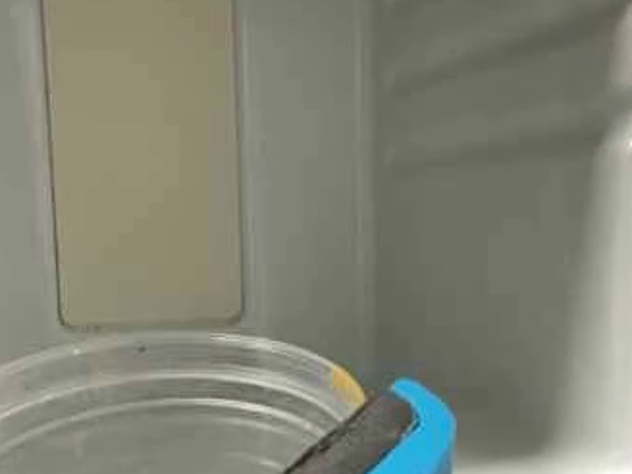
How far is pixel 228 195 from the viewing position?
0.48 meters

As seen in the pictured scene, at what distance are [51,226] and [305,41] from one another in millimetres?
163

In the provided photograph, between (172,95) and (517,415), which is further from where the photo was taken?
(172,95)

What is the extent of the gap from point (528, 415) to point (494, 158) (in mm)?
111

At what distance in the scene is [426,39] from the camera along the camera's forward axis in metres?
0.43

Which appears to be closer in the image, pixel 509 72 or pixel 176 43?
pixel 509 72

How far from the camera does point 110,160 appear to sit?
1.493 ft

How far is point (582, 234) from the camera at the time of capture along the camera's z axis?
316mm

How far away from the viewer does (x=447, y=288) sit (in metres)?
0.42

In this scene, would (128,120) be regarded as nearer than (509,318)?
No

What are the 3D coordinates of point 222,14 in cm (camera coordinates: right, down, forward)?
(-4.7, -11.3, 46.6)

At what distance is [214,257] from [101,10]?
133 mm

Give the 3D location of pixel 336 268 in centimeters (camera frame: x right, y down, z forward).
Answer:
(1.1, 1.8, 49.5)

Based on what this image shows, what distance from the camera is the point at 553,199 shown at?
1.096 feet

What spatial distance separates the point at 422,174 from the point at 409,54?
0.204ft

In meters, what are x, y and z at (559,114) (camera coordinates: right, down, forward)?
(0.093, -0.047, 0.330)

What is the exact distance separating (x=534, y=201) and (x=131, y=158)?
0.701ft

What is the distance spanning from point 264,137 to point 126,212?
0.08 m

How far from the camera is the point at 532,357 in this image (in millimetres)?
347

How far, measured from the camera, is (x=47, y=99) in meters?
0.45

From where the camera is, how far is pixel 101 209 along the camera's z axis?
455 mm
